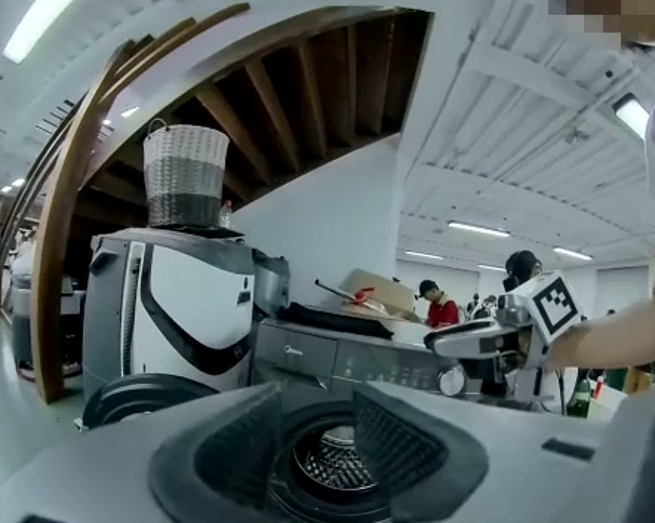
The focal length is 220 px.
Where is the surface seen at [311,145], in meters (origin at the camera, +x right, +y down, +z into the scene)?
(-0.128, -1.012, 1.842)

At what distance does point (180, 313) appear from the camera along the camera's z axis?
0.66 m

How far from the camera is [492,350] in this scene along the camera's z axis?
218 mm

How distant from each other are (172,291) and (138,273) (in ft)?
0.50

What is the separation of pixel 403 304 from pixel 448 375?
4.662 ft

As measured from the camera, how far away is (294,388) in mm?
504

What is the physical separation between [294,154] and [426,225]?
3746mm

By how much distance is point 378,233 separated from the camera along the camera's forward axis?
208.4 cm

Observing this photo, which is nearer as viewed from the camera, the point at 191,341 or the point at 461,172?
the point at 191,341

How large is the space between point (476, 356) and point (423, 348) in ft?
0.96

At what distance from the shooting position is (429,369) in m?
0.48

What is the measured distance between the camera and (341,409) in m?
0.48

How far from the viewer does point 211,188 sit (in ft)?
2.95

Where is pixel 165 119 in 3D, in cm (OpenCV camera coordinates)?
(-82.4, -75.4, 89.2)

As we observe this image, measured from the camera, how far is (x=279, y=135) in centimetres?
148.4

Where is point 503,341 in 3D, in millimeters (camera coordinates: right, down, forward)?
(211, 92, 220)

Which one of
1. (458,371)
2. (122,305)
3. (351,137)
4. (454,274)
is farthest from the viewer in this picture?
(454,274)

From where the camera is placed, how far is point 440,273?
536.4 cm

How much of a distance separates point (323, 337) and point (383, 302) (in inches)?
54.37

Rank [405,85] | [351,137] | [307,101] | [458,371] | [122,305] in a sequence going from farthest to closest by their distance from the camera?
1. [351,137]
2. [405,85]
3. [307,101]
4. [122,305]
5. [458,371]

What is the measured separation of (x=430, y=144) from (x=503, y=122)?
0.83 metres

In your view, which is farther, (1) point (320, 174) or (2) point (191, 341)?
(1) point (320, 174)
